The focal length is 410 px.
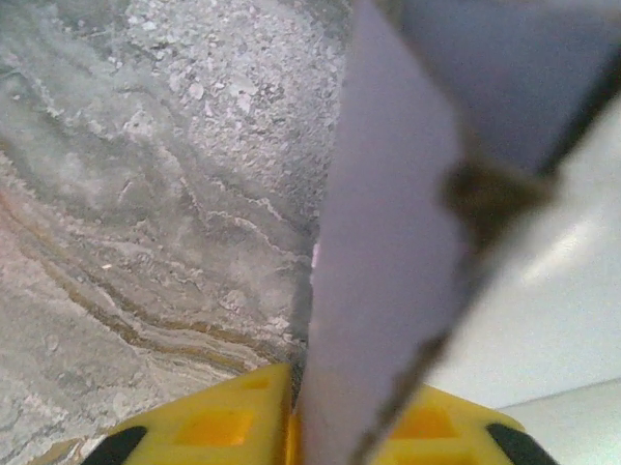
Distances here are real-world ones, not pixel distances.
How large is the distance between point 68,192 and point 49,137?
0.045ft

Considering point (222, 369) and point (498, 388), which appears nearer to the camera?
point (222, 369)

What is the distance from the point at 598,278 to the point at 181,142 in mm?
142

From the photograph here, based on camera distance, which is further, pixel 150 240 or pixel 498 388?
pixel 498 388

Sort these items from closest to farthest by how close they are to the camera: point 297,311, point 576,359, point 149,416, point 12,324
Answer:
1. point 149,416
2. point 12,324
3. point 297,311
4. point 576,359

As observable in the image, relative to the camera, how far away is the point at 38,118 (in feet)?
0.31

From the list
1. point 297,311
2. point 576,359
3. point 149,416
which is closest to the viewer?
point 149,416

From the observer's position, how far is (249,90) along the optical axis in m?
0.11

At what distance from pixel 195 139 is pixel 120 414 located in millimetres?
76

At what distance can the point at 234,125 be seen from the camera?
0.11 meters

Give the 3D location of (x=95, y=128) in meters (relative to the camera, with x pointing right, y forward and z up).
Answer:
(-0.053, 0.099, 0.026)

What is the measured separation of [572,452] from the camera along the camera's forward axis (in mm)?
147

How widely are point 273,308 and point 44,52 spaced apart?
0.285 ft

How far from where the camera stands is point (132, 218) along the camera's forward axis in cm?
10.4

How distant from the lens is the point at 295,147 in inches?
4.69

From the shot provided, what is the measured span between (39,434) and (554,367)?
0.522ft

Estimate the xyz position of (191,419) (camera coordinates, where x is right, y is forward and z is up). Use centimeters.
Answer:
(-2.0, 6.8, -3.2)

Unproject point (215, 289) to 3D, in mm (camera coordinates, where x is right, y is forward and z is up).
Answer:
(-27, 113, -16)

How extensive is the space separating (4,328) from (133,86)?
6.6 centimetres

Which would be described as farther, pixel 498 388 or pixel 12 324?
pixel 498 388

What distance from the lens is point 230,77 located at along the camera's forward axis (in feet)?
0.36

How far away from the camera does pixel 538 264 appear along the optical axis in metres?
0.14

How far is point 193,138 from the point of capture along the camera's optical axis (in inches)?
4.26
